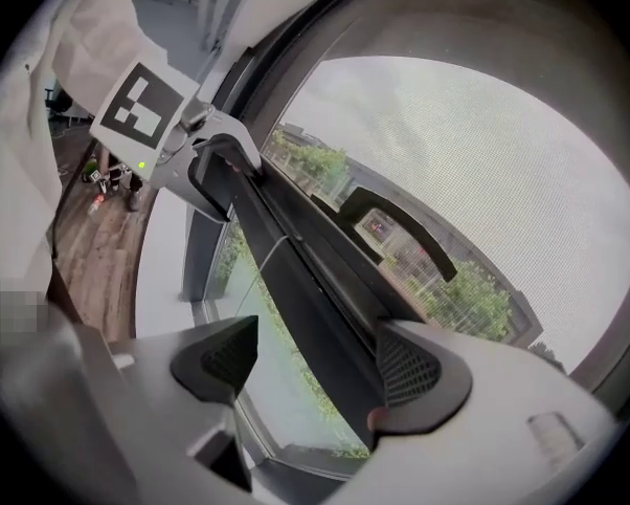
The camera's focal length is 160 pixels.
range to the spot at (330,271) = 11.0 centimeters
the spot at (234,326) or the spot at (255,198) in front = The spot at (234,326)
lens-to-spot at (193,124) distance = 8.7 centimeters
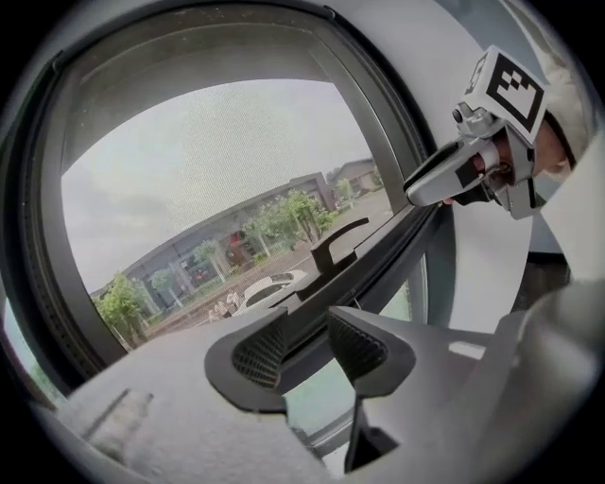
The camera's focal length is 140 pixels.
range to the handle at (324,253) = 20.4 centimeters
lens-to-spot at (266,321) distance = 8.1 centimeters
